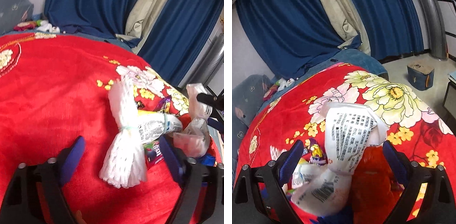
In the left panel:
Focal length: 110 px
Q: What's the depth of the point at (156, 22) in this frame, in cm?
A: 122.8 cm
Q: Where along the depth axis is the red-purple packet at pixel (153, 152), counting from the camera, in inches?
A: 5.3 in
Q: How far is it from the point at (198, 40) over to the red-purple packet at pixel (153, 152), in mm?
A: 2301 mm
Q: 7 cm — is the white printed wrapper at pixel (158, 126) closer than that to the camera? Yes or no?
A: no
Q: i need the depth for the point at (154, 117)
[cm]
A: 17.2 cm
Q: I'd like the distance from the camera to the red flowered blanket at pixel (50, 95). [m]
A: 0.166 m
